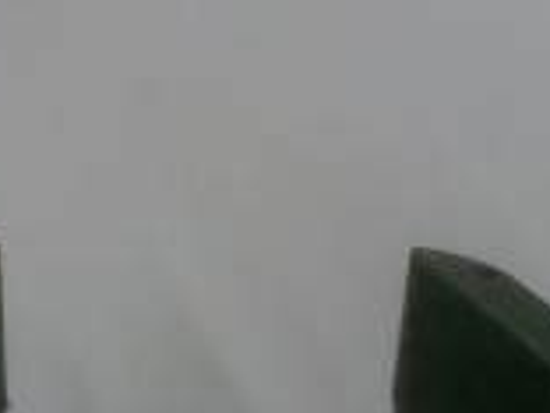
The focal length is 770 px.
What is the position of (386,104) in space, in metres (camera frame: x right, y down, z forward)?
(0.034, -0.032, 0.257)

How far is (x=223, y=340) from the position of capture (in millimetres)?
198

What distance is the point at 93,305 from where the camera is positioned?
0.20 m

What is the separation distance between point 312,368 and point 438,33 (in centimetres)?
13.7

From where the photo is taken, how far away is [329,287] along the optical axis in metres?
0.21

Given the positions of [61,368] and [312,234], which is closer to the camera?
[61,368]

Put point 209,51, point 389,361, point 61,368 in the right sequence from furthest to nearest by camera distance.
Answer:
1. point 209,51
2. point 389,361
3. point 61,368

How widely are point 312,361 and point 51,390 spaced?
6.7 cm

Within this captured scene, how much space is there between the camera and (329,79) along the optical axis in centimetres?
25.8

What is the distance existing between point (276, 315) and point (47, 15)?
126 millimetres

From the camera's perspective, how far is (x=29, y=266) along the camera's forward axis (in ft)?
0.65

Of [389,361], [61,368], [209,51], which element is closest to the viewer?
[61,368]

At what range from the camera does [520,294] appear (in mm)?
93

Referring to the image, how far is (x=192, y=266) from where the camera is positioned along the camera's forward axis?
8.19 inches

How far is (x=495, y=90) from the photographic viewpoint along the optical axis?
270 millimetres

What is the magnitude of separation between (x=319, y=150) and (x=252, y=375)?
0.08 m

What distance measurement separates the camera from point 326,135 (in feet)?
0.80

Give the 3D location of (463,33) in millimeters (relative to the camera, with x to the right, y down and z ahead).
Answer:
(63, -59, 283)

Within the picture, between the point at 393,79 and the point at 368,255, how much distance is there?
0.228 feet

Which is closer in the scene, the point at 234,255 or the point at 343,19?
the point at 234,255

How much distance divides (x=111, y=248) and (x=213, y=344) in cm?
3.8

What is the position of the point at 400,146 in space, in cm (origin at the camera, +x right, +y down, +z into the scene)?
(3.7, -1.8, 24.8)

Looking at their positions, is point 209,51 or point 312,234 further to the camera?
point 209,51
